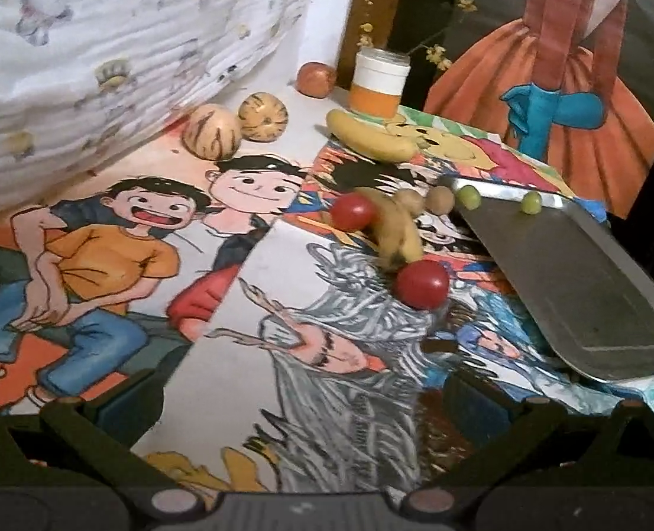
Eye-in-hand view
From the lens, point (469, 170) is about 0.509 metres away.
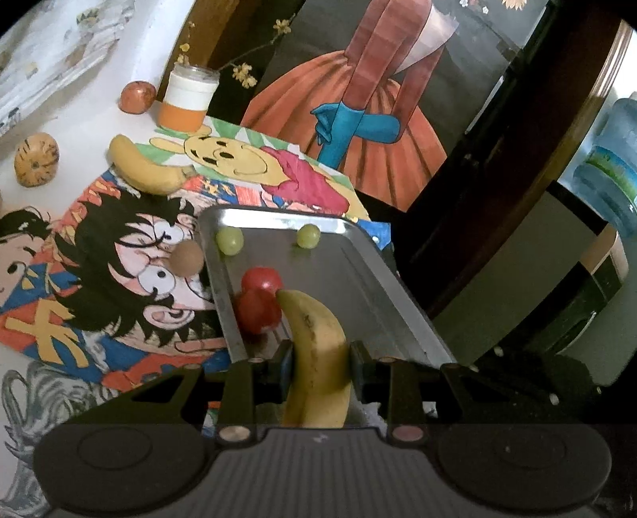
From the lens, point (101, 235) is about 0.189 metres away.
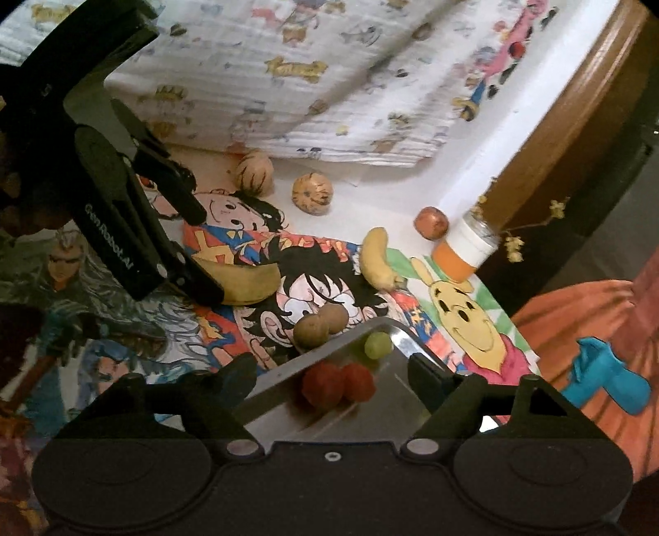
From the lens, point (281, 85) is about 0.299 metres away.
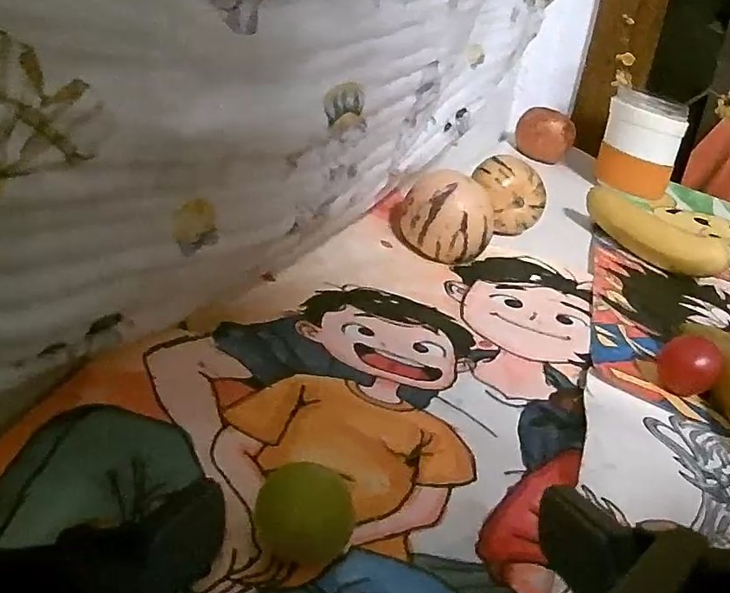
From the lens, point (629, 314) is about 0.338 metres away.
